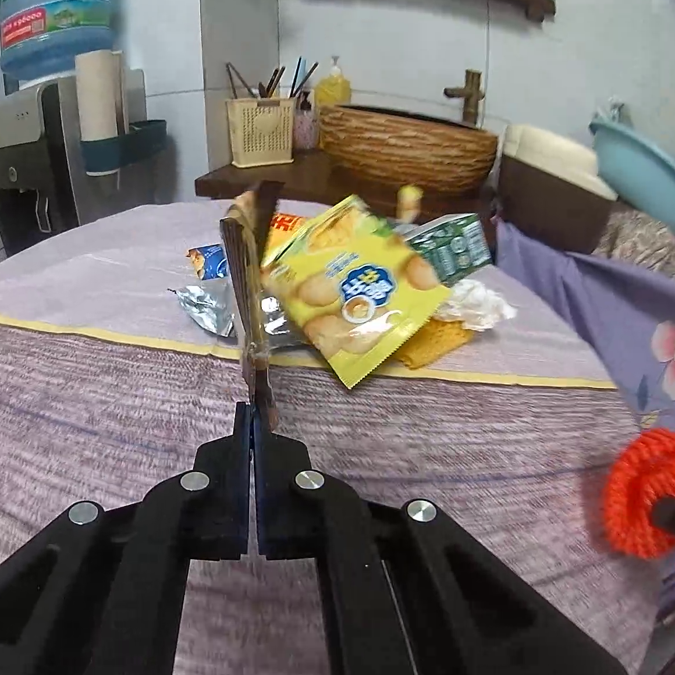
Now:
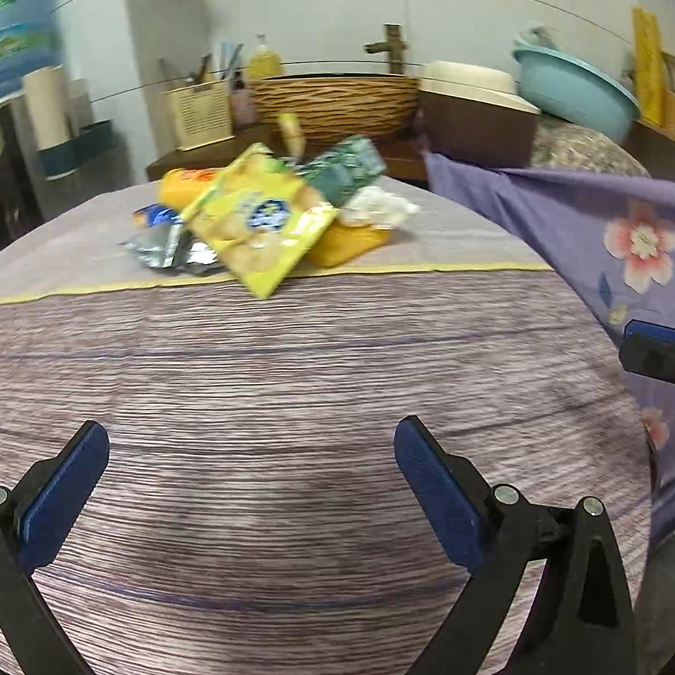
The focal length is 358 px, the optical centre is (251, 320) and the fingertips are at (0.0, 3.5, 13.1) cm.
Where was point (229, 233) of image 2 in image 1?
[315, 298]
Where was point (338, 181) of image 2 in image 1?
[444, 268]
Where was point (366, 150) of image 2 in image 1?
[475, 235]
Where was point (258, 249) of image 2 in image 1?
[352, 324]
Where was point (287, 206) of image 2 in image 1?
[391, 276]
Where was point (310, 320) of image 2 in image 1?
[392, 441]
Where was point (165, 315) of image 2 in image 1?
[219, 402]
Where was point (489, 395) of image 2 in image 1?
[552, 545]
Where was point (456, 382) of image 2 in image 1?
[527, 529]
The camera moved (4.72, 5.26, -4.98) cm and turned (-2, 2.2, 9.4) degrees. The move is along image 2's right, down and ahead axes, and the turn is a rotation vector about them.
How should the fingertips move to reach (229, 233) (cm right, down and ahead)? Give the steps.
In image 1: (315, 298)
Lens distortion: small
With the camera's turn undone = (315, 298) rotated by (2, -2.2, -9.4) degrees = (296, 277)
Disparity in x = 296 - 229 = 67 px
Pixels from centre = 296 - 251 = 45 px
Depth = (focal length * move right - pixels from centre * move ahead) / disparity = (358 * 4.72 - 45 * (-4.98)) / 67 = (1689.76 - (-224.1)) / 67 = 1913.86 / 67 = 28.6 cm
Right of the camera = (x - centre x) * depth / focal length = (229 - 251) * 28.6 / 358 = -1.8 cm
Down from the camera = (y - centre y) * depth / focal length = (233 - 320) * 28.6 / 358 = -7.0 cm
From the fingertips = (right, down, depth) - fingertips = (-1.8, -7.0, 28.6) - (0.0, 3.5, 13.1) = (-1.8, -10.5, 15.5) cm
Between the fingers? no
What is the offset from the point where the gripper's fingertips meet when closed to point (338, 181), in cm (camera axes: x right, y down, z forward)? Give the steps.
In image 1: (444, 268)
Lens distortion: too large to triangulate
Depth by eye: about 28.9 cm
Right of the camera: about 7.6 cm
Down from the camera: about -12.1 cm
From the fingertips = (right, down, depth) - fingertips = (7.6, -12.1, 28.9) - (0.0, 3.5, 13.1) = (7.6, -15.6, 15.8) cm
Between the fingers? no
